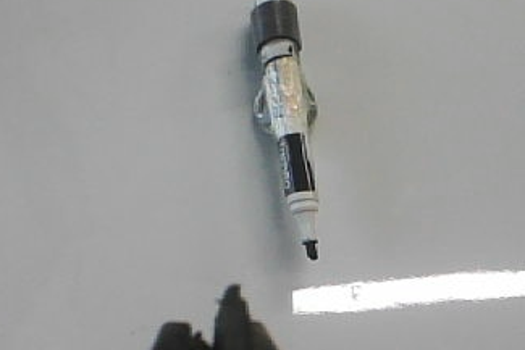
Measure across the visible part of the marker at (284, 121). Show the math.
Actual size ≈ 2.7 cm
Edges: (259, 122), (312, 120)
Size in the image = √((312 - 259)² + (122 - 120)²) = 53 px
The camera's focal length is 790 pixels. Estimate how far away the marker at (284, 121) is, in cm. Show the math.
Depth = focal length · actual size / size in the image = 790 · 2.7 / 53 = 40.2 cm
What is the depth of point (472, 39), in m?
0.40
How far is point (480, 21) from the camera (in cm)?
40.1
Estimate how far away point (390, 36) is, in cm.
40.2
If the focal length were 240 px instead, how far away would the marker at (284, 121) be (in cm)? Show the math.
Depth = focal length · actual size / size in the image = 240 · 2.7 / 53 = 12.2 cm
